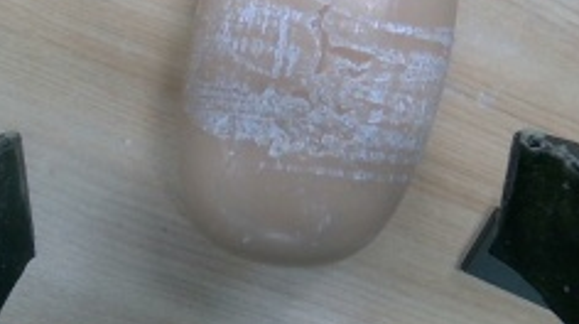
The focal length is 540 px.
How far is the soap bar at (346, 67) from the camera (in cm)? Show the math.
Physical size ≈ 5.5 cm
Edge pixels: (192, 42), (441, 83)
Size in the image = √((441 - 192)² + (83 - 42)²) = 252 px
Depth = focal length × physical size / size in the image = 540 × 5.5 / 252 = 11.8 cm
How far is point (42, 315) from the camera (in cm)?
15.0
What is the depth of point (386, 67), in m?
0.111
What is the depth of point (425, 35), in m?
0.111
